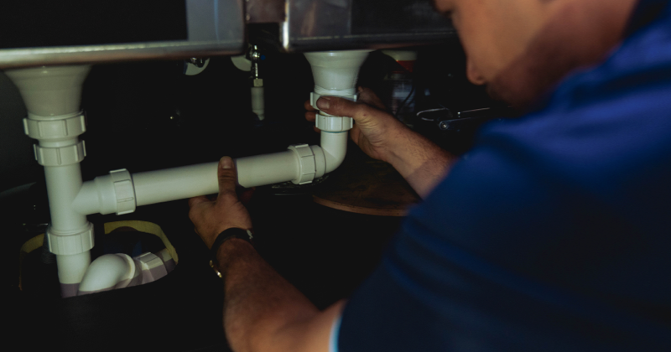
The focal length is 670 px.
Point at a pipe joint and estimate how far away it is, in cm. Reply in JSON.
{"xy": [54, 126], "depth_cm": 64.2}
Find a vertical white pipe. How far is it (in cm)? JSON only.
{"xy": [59, 176], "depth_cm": 67.2}
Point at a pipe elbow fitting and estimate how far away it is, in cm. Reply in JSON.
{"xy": [107, 273], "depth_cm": 68.8}
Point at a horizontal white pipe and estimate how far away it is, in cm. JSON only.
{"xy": [207, 177], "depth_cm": 76.5}
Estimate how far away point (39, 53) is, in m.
0.55
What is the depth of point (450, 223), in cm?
41.1
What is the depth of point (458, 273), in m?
0.41
